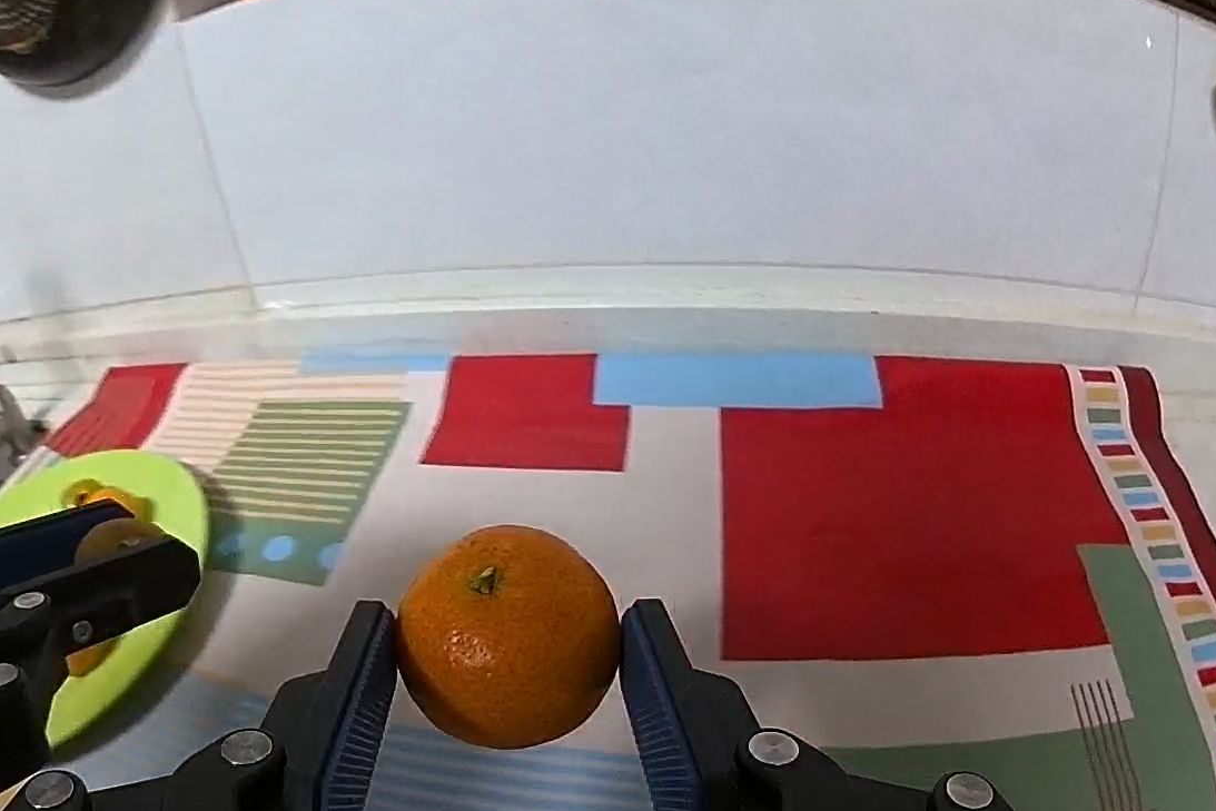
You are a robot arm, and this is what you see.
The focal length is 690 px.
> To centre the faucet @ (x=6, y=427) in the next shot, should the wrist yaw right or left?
Left
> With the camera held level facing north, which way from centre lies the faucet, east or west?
West
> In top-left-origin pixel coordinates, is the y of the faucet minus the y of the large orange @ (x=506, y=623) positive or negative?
Negative
